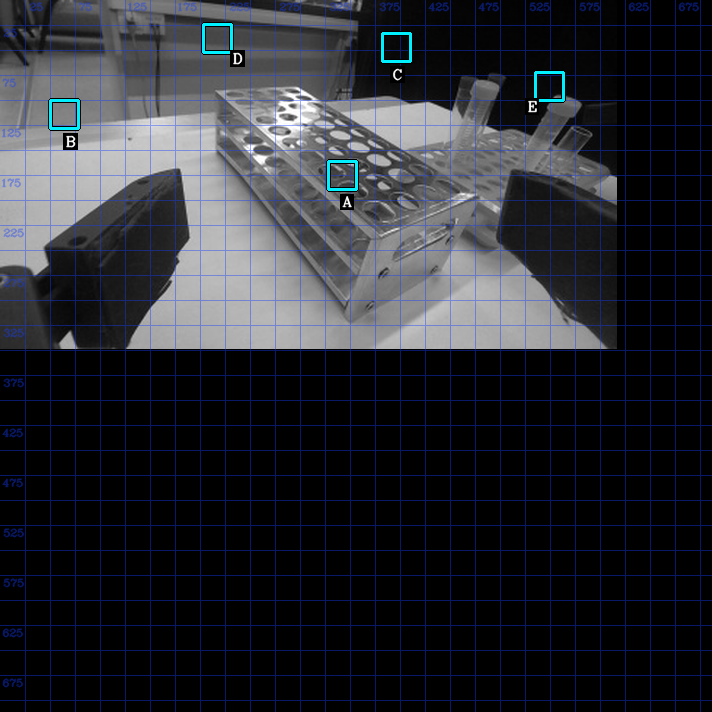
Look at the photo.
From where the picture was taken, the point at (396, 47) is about 1.466 m away.
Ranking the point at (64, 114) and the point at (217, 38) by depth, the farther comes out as the point at (64, 114).
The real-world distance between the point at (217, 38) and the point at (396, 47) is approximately 0.841 m.
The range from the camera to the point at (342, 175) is 0.211 m.
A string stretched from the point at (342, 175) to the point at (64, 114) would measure 2.283 m.
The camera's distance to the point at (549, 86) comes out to 1.025 m.
